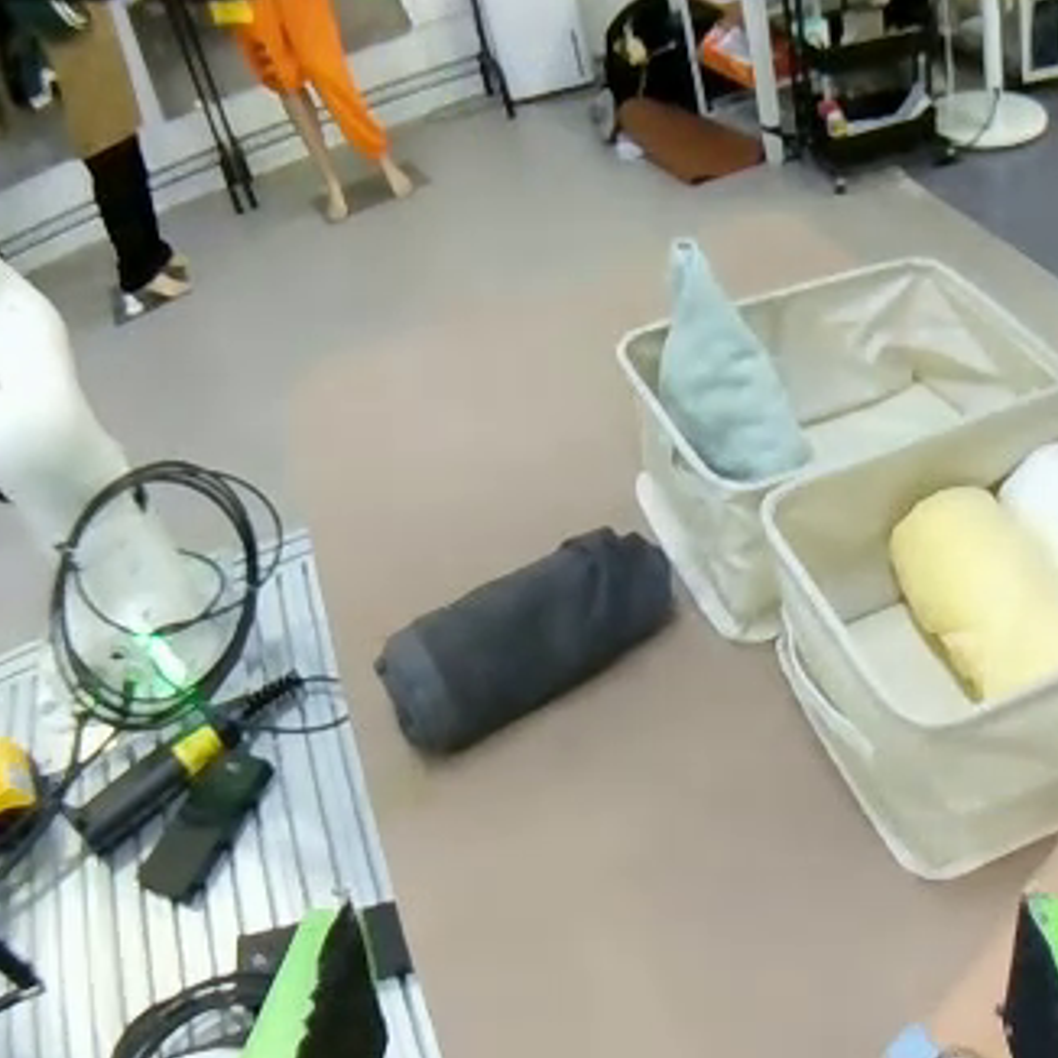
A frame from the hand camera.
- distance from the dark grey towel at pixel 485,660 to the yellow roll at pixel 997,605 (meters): 0.326
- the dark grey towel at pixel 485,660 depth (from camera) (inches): 29.6
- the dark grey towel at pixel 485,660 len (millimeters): 211
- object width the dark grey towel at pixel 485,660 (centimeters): 8.5
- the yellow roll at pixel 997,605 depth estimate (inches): 27.7
